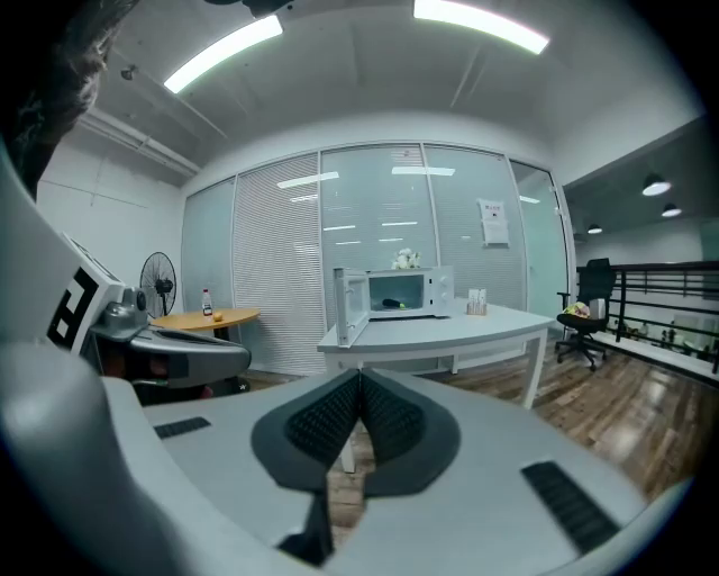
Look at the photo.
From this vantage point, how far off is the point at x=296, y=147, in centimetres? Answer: about 152.6 centimetres
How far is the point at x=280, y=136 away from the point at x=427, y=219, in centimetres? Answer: about 198.4 centimetres
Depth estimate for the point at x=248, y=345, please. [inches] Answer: about 66.1 inches
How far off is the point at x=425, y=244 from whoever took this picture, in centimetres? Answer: about 147.2 centimetres
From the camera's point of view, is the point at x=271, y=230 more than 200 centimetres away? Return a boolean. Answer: false
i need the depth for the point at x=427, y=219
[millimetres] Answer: about 1459 millimetres
